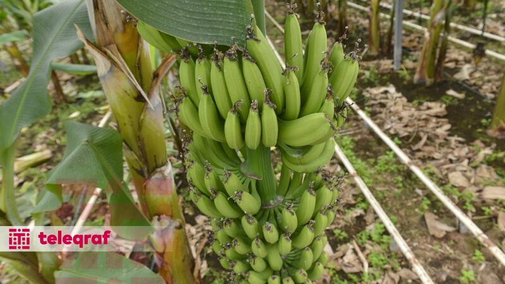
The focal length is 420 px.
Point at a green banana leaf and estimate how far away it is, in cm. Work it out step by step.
Location: (95, 171)
Edges: (65, 122), (142, 237)
Apparent size = sqrt((142 - 65)**2 + (237 - 122)**2) = 138 px
True size ~ 30.6 cm
Depth = focal length * true size / apparent size = 420 * 30.6 / 138 = 93.1 cm
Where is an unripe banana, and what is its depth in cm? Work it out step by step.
Location: (267, 65)
Edges: (250, 26), (283, 109)
Apparent size = sqrt((283 - 250)**2 + (109 - 26)**2) = 89 px
True size ~ 14.1 cm
Depth = focal length * true size / apparent size = 420 * 14.1 / 89 = 66.5 cm
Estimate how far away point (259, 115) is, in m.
0.673
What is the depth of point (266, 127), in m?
0.677
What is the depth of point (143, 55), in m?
0.902
